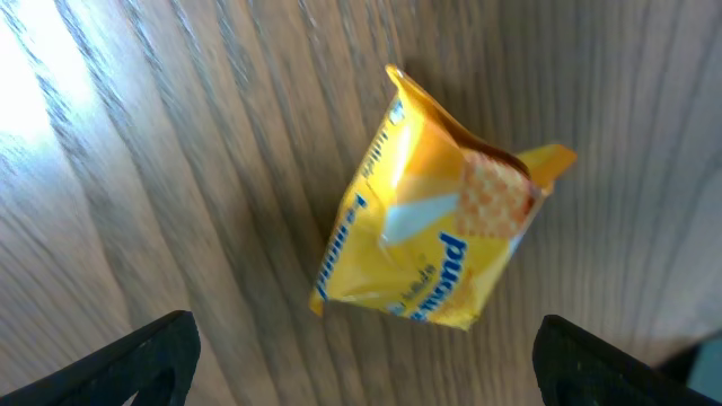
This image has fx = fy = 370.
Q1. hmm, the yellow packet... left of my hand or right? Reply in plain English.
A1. Right!

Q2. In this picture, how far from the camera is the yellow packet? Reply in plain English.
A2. Maybe 0.097 meters.

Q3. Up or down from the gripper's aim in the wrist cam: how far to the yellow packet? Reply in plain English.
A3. I'd say 0.031 meters up.

